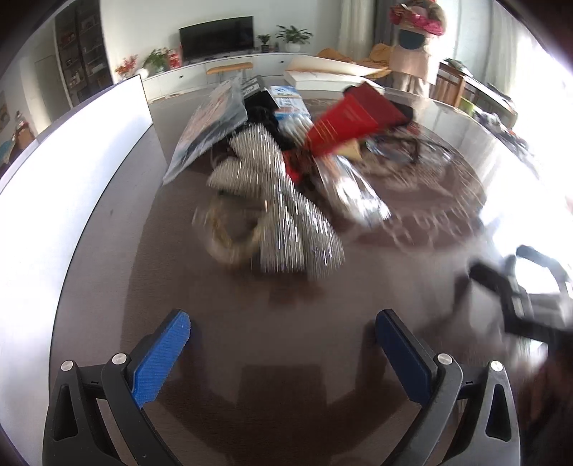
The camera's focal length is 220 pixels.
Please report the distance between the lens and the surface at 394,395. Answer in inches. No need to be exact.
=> 3
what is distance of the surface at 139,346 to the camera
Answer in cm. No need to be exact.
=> 7
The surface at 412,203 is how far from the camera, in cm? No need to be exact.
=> 16
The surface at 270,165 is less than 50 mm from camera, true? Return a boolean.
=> false
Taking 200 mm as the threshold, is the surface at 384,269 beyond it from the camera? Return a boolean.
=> false
